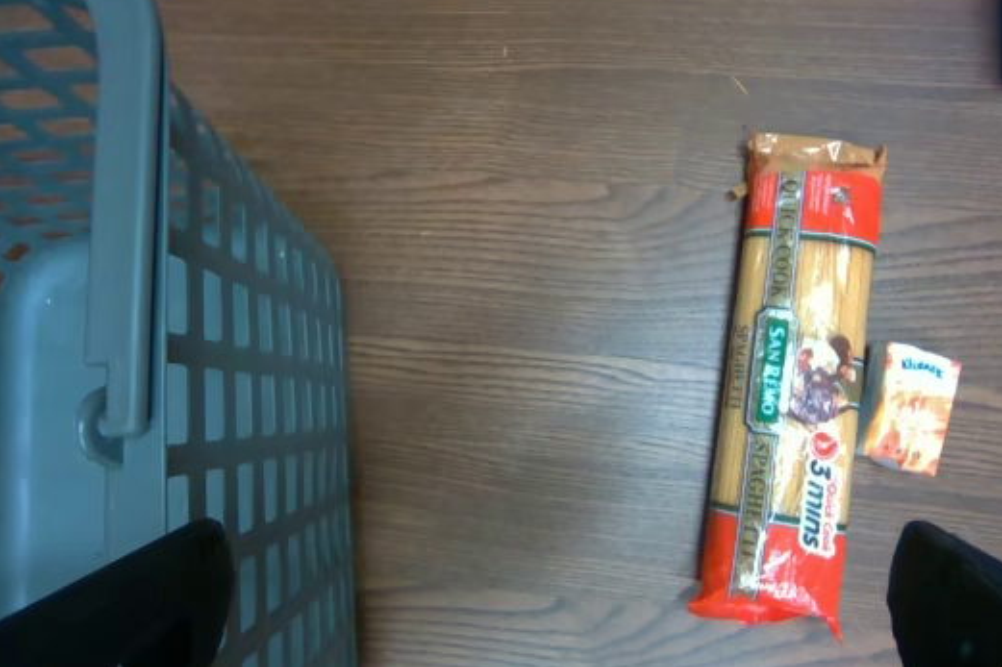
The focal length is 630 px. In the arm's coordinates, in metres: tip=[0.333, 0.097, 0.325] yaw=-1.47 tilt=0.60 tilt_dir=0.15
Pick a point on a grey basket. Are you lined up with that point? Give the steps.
Grey basket: at (141, 377)
Going straight down, the gripper lands at: (567, 453)
Offset right in the picture ≈ -0.112 m
Offset up in the picture ≈ 0.030 m
Picture right, in the arm's axes = (cos(yaw), sin(yaw)) = (cos(-1.47), sin(-1.47)) = (0.101, -0.995)
Picture up, in the arm's axes = (-sin(yaw), cos(yaw)) = (0.995, 0.101)
Move = offset right × picture right + offset up × picture up = -0.112 × (0.101, -0.995) + 0.030 × (0.995, 0.101) = (0.019, 0.114) m
Target = tip + move = (0.333, 0.097) + (0.019, 0.114) = (0.352, 0.211) m
Length of the move = √(0.019² + 0.114²) = 0.116 m
Lined up (within 0.02 m)? 0.116 ≥ 0.02, so no
